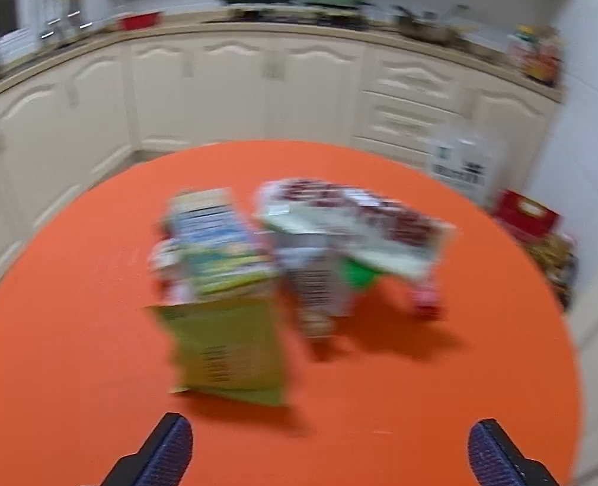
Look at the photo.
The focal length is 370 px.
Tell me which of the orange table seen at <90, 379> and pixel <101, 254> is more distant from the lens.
Pixel <101, 254> is more distant.
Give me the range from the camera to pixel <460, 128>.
Maybe 58.2 inches.
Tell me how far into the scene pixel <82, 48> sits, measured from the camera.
I'd say 53.8 inches.
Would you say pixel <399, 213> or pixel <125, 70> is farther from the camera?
It's pixel <125, 70>.
